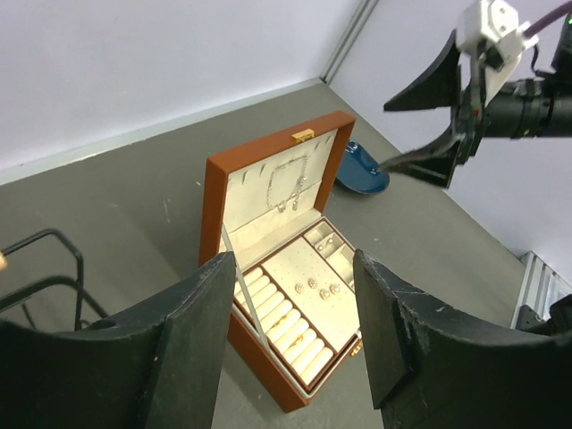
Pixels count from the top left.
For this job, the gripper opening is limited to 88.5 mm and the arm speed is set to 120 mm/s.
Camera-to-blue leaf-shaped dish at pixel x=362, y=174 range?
30 in
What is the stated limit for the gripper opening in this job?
88.5 mm
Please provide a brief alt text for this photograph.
An open jewellery box with a cream interior stands between two dark gripper fingers.
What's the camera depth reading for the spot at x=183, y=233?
20 in
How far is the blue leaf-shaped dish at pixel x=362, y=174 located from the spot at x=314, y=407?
19 in
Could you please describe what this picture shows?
The picture shows an open brown case with a cream lining holding small pieces of jewellery on a grey surface, with a blue dish behind it, dark gripper fingers in the foreground and another robotic gripper at the upper right.
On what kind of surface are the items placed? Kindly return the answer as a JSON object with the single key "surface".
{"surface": "plain grey flat surface"}
